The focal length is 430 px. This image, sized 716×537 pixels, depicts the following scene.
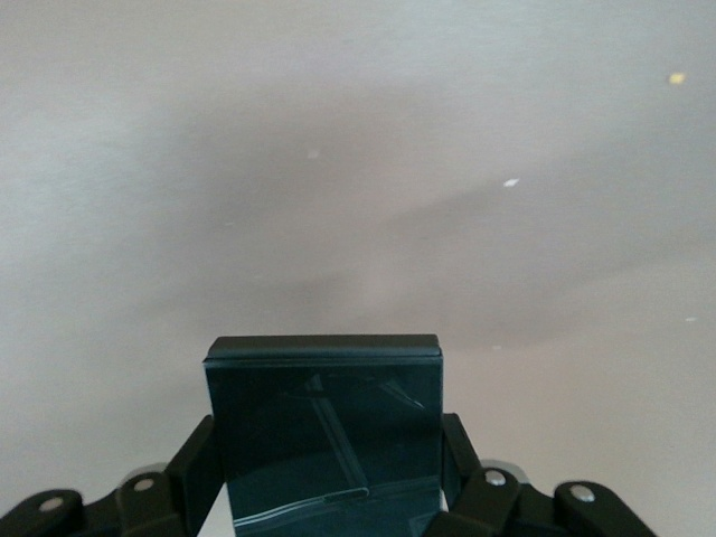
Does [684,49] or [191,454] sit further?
[684,49]

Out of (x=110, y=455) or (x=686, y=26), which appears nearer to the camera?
(x=686, y=26)

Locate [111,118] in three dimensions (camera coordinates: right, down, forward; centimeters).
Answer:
(-12.2, -7.5, 21.0)

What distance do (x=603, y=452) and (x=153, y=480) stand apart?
29.1 centimetres

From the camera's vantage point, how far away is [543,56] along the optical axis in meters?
0.193

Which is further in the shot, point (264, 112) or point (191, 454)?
point (264, 112)

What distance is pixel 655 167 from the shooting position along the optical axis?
21.2cm

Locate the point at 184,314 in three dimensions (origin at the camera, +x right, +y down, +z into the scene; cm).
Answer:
(-10.5, 2.6, 25.6)

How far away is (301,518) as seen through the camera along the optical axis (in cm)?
15.2

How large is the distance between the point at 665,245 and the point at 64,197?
32.1cm

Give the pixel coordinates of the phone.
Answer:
(322, 420)

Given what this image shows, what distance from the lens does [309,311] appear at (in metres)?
0.252

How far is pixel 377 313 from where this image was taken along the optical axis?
0.251 m

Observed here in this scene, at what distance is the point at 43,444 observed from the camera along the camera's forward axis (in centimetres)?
30.2

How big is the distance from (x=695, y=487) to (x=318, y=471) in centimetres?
30.5

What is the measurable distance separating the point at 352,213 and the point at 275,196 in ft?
0.134

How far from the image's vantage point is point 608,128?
20.5 cm

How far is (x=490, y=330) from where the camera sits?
254 mm
